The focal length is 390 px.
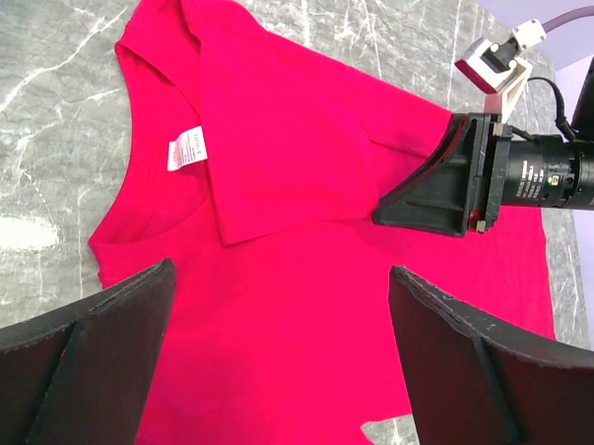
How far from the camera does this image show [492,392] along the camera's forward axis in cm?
7.0

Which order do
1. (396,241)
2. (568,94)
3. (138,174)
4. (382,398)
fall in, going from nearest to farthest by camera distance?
(138,174) < (382,398) < (396,241) < (568,94)

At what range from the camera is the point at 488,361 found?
72 millimetres

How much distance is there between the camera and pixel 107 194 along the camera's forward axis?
10.85 inches

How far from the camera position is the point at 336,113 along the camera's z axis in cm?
40.6

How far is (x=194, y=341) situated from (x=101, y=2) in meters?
0.270

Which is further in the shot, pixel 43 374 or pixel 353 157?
pixel 353 157

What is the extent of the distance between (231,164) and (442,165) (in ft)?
0.575

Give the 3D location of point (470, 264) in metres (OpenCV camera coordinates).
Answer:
(0.229, 0.055, 0.508)

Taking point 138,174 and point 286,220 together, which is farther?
point 286,220

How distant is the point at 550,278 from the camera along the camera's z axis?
63.7 cm

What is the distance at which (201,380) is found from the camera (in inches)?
11.18

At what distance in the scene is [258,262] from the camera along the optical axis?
1.084ft

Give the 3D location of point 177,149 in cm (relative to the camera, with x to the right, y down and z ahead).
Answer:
(-9.1, -5.6, 29.3)

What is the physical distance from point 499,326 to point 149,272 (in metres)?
0.105

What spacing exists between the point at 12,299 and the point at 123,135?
0.134m

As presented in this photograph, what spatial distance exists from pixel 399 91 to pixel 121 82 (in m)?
0.320

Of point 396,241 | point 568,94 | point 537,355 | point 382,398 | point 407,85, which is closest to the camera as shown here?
point 537,355

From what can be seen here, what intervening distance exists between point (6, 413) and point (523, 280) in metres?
0.648

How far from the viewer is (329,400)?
34.7 cm

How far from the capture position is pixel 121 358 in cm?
10.4

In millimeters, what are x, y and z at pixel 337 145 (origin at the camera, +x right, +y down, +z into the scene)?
(42, -80, 400)

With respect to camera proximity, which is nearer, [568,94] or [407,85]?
[407,85]
